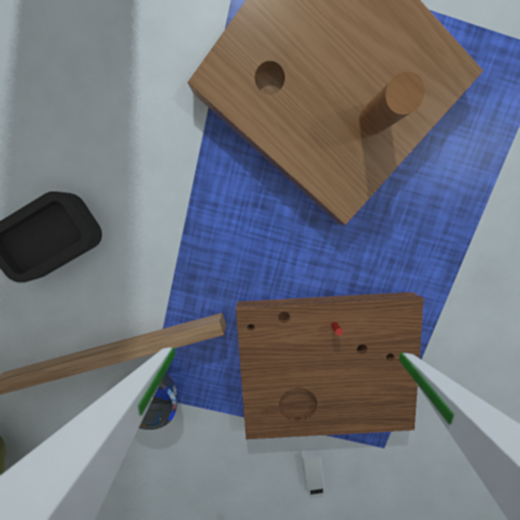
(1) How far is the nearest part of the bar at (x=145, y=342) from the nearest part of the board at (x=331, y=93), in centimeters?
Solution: 13
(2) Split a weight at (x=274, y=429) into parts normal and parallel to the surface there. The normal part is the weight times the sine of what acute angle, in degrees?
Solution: 90
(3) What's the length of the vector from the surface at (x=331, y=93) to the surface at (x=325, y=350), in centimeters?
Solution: 21
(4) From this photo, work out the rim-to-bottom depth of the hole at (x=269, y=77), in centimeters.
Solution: 1
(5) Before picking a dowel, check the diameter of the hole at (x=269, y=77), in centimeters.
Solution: 2
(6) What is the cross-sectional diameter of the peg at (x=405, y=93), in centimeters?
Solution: 2
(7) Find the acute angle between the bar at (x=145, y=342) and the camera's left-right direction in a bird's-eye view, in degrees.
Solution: 16
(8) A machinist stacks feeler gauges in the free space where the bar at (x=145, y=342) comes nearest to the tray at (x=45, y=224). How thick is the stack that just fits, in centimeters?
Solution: 8
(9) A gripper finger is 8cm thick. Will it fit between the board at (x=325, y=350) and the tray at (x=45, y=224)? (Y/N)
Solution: Y
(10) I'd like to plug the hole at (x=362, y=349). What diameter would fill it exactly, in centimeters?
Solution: 1
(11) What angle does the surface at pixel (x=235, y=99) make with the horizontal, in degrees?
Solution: 0
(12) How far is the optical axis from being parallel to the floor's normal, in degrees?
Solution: 11
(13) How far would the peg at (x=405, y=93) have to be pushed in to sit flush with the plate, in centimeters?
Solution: 4
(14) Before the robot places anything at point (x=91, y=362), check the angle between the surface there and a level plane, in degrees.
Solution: 1
